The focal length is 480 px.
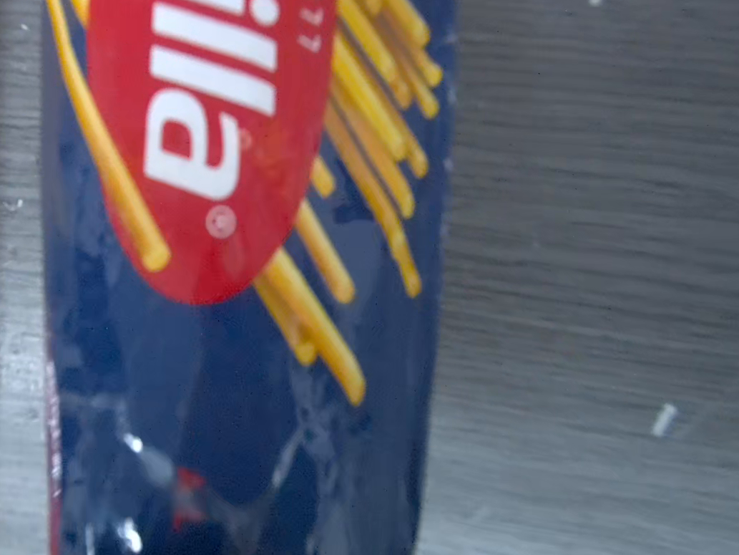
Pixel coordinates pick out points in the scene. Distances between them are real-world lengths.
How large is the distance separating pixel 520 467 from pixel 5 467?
0.463 feet

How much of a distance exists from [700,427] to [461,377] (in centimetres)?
6.1

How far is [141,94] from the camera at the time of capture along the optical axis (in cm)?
5.4

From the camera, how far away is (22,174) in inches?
4.17

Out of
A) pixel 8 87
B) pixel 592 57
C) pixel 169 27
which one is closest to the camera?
pixel 169 27

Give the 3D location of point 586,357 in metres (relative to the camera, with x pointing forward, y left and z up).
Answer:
(0.146, -0.052, -0.019)

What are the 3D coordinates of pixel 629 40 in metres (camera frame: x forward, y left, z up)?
(0.134, -0.059, 0.054)

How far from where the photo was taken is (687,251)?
146 mm

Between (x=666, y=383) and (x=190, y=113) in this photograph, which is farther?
(x=666, y=383)

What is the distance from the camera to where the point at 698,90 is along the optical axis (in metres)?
0.140

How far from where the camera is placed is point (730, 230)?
0.483 ft

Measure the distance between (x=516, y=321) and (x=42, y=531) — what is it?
0.141 meters

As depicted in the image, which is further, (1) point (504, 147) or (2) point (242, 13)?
(1) point (504, 147)

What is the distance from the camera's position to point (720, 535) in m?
0.161

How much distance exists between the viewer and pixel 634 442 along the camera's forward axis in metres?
0.152

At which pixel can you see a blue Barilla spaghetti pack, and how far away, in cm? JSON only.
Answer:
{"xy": [240, 109], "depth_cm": 5.8}

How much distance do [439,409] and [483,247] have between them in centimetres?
4.2

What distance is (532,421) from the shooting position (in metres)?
0.146
